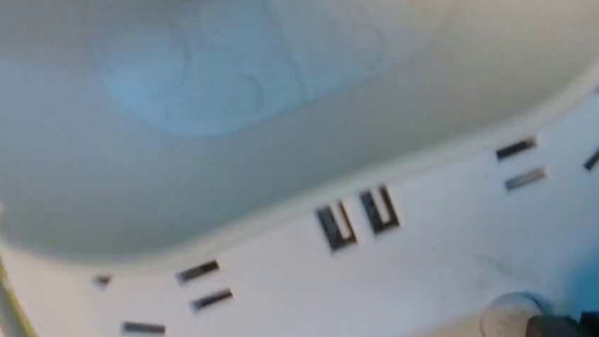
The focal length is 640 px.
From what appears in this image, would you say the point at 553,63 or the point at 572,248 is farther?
the point at 572,248

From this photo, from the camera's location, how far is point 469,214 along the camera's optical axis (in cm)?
12.1

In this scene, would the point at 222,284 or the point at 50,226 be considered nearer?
the point at 50,226

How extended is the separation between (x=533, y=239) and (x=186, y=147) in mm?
68

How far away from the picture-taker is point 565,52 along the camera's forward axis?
0.070m

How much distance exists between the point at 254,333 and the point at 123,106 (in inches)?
1.94

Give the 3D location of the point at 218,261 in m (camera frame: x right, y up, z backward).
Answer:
(-0.015, -0.018, -0.122)

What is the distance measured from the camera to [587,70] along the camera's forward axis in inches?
2.49

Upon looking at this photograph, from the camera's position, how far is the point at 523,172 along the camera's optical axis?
0.119 m

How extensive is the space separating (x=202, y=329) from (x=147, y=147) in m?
0.039

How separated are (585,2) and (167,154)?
6.6 centimetres

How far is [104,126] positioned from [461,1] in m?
0.061

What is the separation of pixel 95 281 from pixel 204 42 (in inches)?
1.92

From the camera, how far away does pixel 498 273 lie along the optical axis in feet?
0.406

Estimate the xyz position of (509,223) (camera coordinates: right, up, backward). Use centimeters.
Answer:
(4.0, -1.1, -12.1)

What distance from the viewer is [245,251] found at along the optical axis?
0.121 m

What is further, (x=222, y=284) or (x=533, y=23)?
(x=222, y=284)

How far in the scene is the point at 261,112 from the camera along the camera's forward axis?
0.385 feet

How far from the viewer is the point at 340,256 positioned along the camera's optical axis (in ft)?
0.399

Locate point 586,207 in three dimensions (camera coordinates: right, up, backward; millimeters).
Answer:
(55, -8, -122)

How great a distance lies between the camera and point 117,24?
0.371ft
